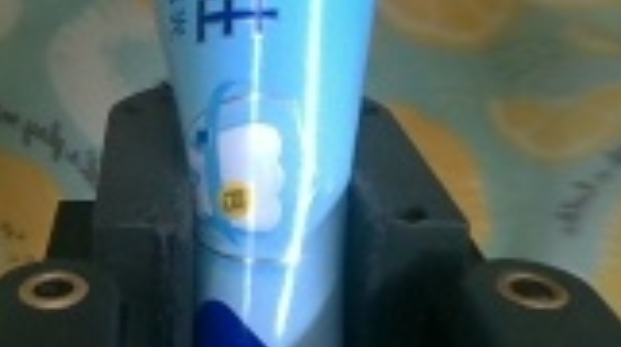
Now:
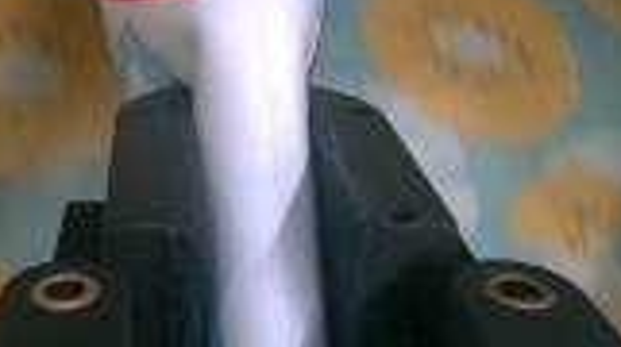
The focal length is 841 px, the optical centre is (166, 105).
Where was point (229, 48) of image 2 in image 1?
hidden
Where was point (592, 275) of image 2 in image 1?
out of view
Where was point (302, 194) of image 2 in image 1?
out of view
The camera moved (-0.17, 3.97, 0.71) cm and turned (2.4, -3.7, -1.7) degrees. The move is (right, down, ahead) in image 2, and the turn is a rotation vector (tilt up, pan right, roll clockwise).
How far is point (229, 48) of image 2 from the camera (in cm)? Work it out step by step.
Same point in image 1: hidden, so can't triangulate
Depth: about 10.3 cm
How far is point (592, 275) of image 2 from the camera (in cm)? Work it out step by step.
Same point in image 1: out of view, so can't triangulate
Depth: about 15.4 cm
